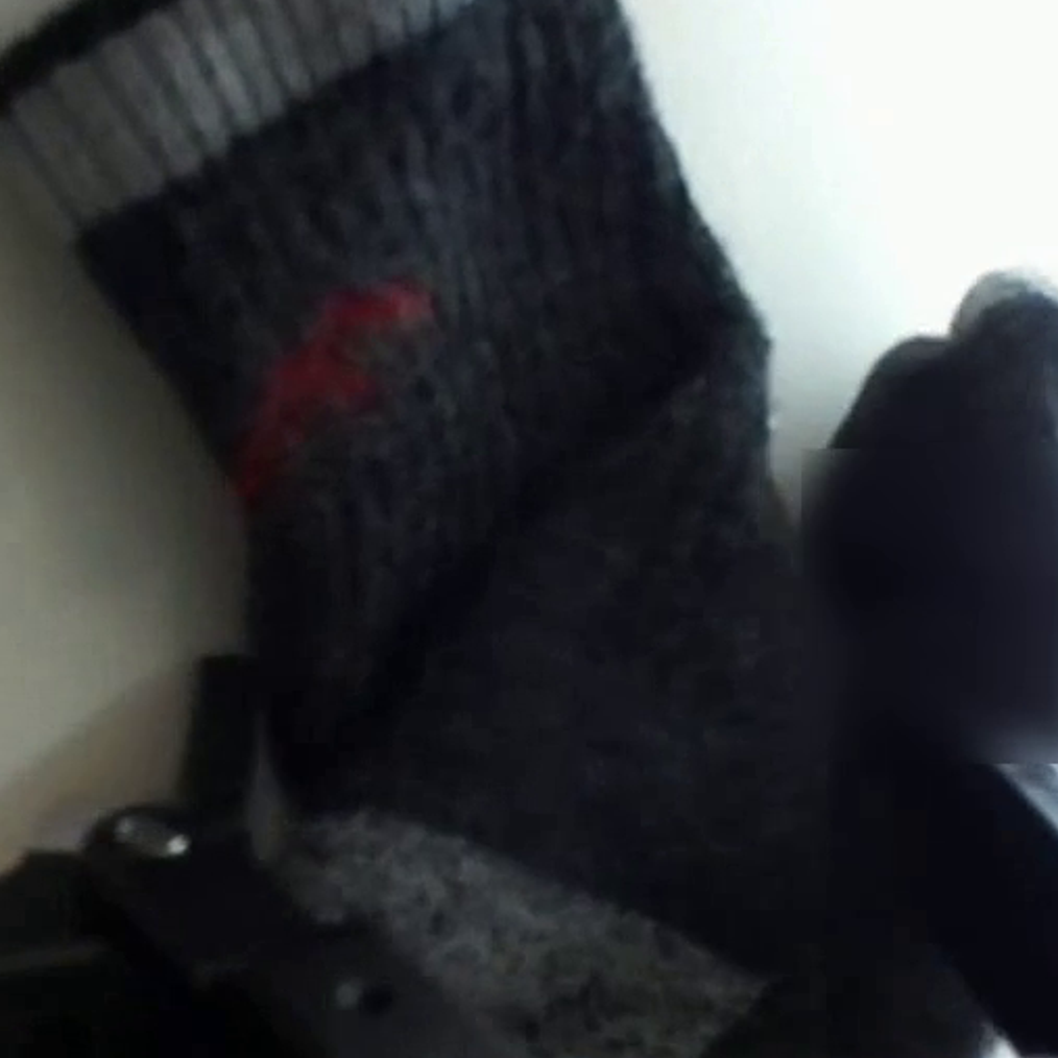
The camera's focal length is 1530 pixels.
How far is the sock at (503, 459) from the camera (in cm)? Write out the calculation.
Real size ≈ 5.9 cm
Opposite edges: (244, 569), (769, 347)
Size in the image = √((769 − 244)² + (569 − 347)²) = 570 px
Distance = focal length × real size / size in the image = 1530 × 5.9 / 570 = 15.8 cm
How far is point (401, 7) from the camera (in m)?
0.141
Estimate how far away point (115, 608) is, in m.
0.151
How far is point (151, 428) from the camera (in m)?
0.149
